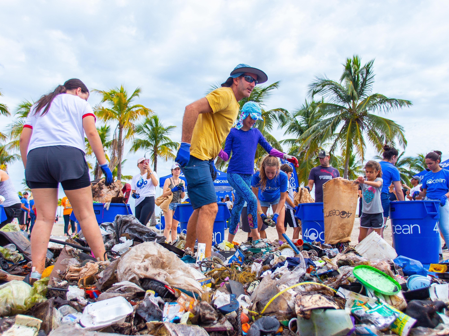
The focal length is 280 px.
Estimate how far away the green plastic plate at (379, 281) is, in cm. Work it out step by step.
Edge pixels: (353, 268), (399, 291)
Actual size ≈ 33.6 cm
Size in the image = √((399 − 353)² + (291 − 268)²) = 51 px
Distance from the camera = focal length × actual size ÷ size in the image = 280 × 33.6 ÷ 51 = 184.5 cm
